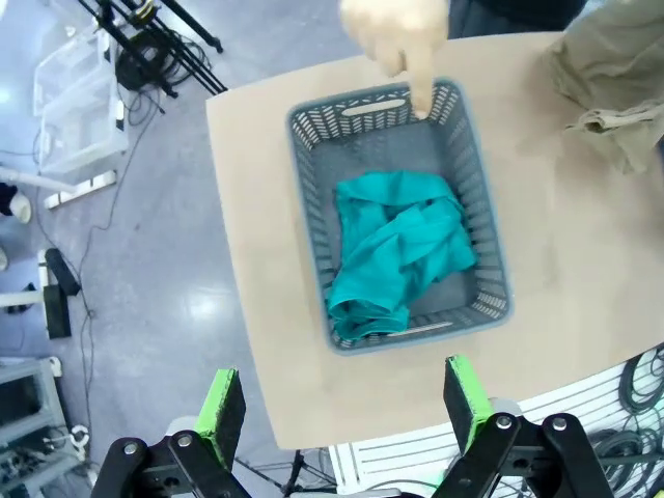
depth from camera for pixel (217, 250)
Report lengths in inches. 58.2
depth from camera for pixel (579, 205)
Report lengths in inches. 19.9
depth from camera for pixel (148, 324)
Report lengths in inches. 59.4
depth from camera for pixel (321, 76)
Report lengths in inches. 21.9
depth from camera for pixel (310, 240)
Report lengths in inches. 16.7
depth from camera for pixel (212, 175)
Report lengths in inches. 58.6
